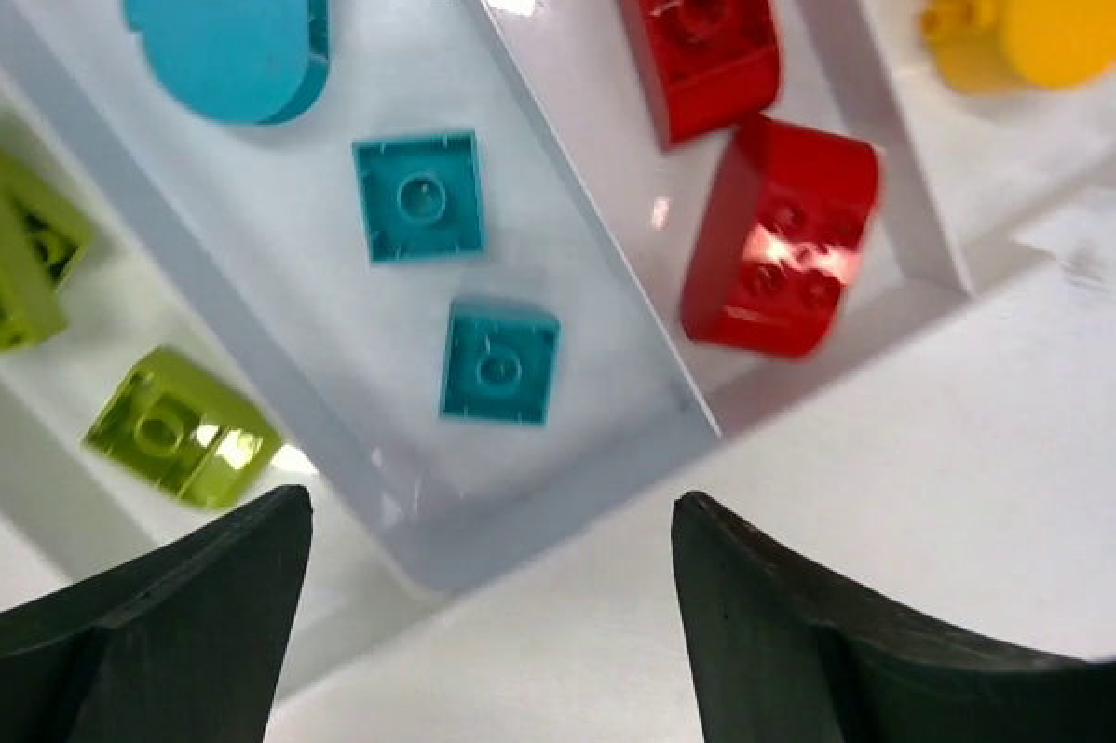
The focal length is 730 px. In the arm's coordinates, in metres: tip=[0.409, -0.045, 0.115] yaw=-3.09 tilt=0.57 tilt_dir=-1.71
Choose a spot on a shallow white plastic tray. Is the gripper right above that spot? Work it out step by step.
Shallow white plastic tray: at (241, 213)
Where the gripper would land: (468, 412)
Error right in the picture ≈ -0.062 m
Error up in the picture ≈ 0.054 m
Picture right, in the arm's axes = (cos(yaw), sin(yaw)) = (cos(-3.09), sin(-3.09)) = (-0.999, -0.052)
Picture up, in the arm's axes = (-sin(yaw), cos(yaw)) = (0.052, -0.999)
Move = error right × picture right + error up × picture up = -0.062 × (-0.999, -0.052) + 0.054 × (0.052, -0.999) = (0.065, -0.051) m
New position = tip + move = (0.409, -0.045) + (0.065, -0.051) = (0.474, -0.096) m
Distance to move = √(0.065² + (-0.051)²) = 0.083 m
Lined up (within 0.02 m)? 0.083 ≥ 0.02, so no
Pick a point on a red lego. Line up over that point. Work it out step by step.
Red lego: at (794, 194)
Where the gripper would land: (468, 412)
Error right in the picture ≈ 0.078 m
Error up in the picture ≈ 0.060 m
Picture right, in the arm's axes = (cos(yaw), sin(yaw)) = (cos(-3.09), sin(-3.09)) = (-0.999, -0.052)
Picture up, in the arm's axes = (-sin(yaw), cos(yaw)) = (0.052, -0.999)
Move = error right × picture right + error up × picture up = 0.078 × (-0.999, -0.052) + 0.060 × (0.052, -0.999) = (-0.075, -0.064) m
New position = tip + move = (0.409, -0.045) + (-0.075, -0.064) = (0.334, -0.109) m
Distance to move = √((-0.075)² + (-0.064)²) = 0.099 m
Lined up before the move (within 0.02 m)? 0.099 ≥ 0.02, so no
